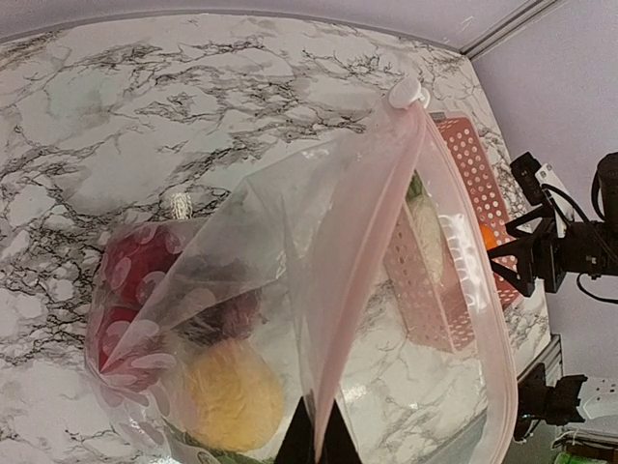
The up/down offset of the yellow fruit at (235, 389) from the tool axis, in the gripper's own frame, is 0.08 meters down.
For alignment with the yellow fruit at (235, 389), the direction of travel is left.
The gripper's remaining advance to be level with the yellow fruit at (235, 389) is 0.07 meters.
